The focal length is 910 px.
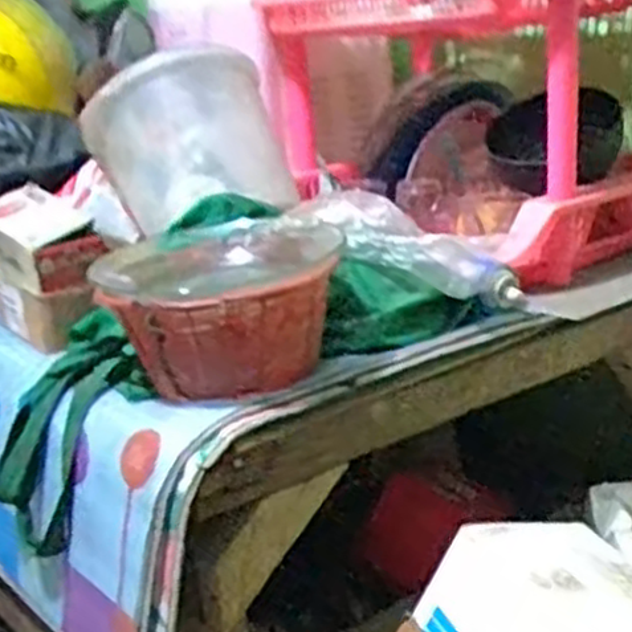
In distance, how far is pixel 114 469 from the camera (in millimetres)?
731

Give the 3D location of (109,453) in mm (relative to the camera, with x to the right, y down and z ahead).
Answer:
(-168, 113, 746)

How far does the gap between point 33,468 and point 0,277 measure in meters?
0.201

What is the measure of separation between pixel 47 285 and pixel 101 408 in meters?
0.166

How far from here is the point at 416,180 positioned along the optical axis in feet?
3.574

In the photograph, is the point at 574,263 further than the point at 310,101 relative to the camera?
No

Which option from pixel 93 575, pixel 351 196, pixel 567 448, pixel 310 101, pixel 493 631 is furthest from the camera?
pixel 310 101

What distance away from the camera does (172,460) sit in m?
0.684

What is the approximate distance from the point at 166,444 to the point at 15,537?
25.6 cm

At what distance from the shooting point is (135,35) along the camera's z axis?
1.314 m

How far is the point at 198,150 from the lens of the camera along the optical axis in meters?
1.070

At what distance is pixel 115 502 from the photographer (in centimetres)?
73.3

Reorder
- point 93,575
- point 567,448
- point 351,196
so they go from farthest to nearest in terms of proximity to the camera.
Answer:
point 567,448
point 351,196
point 93,575

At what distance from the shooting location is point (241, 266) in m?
0.797

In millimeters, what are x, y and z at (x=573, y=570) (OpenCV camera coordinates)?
(219, 217, 751)

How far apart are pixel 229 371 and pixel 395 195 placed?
1.420 feet

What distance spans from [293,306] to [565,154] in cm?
35.3

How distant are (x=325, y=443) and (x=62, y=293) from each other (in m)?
0.315

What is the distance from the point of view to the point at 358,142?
1.277 metres

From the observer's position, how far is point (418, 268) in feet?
2.724

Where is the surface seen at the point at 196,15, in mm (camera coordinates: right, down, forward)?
(-148, -375, 1211)

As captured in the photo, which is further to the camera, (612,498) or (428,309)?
(612,498)

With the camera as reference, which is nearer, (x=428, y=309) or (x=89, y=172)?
(x=428, y=309)
